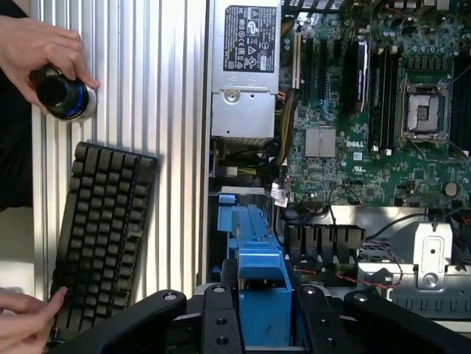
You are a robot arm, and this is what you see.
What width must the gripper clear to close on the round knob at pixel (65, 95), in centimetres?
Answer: Approx. 5.6 centimetres.
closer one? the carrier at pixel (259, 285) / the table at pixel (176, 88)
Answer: The carrier.
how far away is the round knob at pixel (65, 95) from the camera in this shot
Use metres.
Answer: Approx. 0.399 metres.
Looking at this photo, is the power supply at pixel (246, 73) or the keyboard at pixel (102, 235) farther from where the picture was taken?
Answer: The keyboard.
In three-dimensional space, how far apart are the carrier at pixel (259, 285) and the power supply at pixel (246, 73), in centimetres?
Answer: Approx. 22.7 centimetres.
